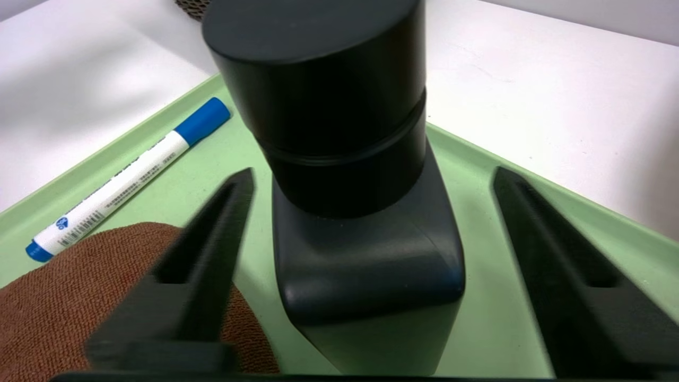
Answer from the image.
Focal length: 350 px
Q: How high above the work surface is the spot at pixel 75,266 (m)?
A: 0.054
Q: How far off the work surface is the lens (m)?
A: 0.161
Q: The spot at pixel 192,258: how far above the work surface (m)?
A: 0.089
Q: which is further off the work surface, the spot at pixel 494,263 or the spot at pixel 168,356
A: spot at pixel 168,356
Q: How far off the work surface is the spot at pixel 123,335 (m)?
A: 0.102
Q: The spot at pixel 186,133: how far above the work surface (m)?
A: 0.016
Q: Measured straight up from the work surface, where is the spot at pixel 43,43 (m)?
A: 0.000
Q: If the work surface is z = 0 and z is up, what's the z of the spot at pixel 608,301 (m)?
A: 0.084
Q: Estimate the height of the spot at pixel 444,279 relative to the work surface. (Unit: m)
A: 0.085
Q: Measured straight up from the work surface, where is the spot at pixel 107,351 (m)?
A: 0.104
